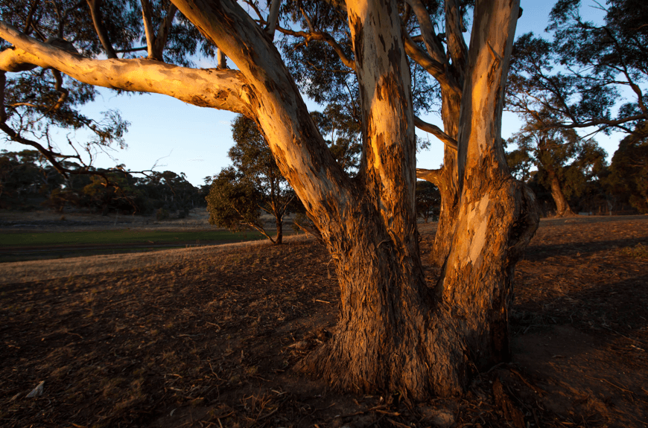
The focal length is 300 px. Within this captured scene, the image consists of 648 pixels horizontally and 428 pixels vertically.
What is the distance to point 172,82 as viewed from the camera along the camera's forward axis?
101 inches

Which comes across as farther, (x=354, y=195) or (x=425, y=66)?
(x=425, y=66)

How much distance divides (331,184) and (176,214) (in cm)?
5064

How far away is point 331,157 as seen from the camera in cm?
242

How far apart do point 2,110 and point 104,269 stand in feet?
11.0

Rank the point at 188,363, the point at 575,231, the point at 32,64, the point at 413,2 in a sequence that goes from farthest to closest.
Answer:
the point at 575,231
the point at 413,2
the point at 32,64
the point at 188,363

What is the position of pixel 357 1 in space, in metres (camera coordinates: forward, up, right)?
(2.46, 1.74, 0.28)

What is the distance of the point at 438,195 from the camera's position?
69.9 ft

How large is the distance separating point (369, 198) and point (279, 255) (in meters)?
5.18

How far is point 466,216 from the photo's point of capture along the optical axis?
248 cm

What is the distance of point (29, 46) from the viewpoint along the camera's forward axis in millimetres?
3404

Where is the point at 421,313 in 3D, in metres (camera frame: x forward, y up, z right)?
(2.29, -0.76, 0.75)

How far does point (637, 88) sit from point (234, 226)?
1559cm

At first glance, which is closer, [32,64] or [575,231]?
[32,64]

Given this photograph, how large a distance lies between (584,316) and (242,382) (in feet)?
11.4

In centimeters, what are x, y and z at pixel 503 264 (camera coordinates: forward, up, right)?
(232, -39, 139)

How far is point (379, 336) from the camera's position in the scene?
224 cm

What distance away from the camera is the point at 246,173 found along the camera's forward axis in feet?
28.8

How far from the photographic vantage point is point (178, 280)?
4.96 m

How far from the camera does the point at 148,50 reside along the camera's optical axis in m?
3.34

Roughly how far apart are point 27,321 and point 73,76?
2.76 metres

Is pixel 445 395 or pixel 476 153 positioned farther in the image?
pixel 476 153

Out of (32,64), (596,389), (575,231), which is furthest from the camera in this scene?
(575,231)
